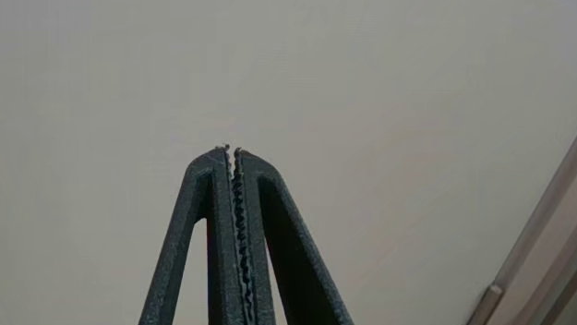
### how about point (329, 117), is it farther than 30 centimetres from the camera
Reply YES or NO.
YES

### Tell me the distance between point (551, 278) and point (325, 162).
31.5 centimetres

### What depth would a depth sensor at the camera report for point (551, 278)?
71.1 centimetres

